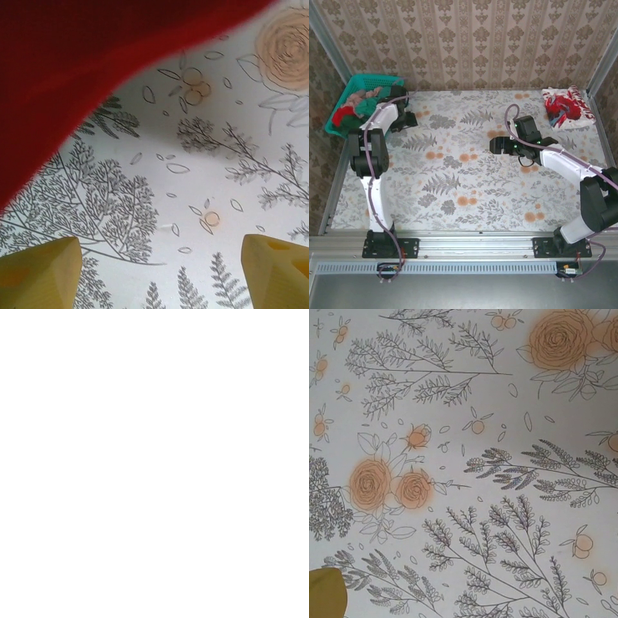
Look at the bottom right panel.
the point at (x=605, y=504) further from lens than the point at (x=472, y=379)
True or false?
false

the point at (x=596, y=322) further from lens than the point at (x=406, y=554)
True or false?
false

Depth reading at the tablecloth at (x=485, y=466)? No need to be exact. Reply in plain English.
From where the picture was taken, the tablecloth at (x=485, y=466) is about 21 centimeters away.

What is the depth value of the point at (x=460, y=522)? No need to be exact. Reply in plain English.
From the viewpoint of this photo, the point at (x=460, y=522) is 22 centimeters away.

Depth reading at the point at (x=489, y=394)? No need to be exact. Reply in plain English.
In this image, the depth of the point at (x=489, y=394) is roughly 22 centimeters.

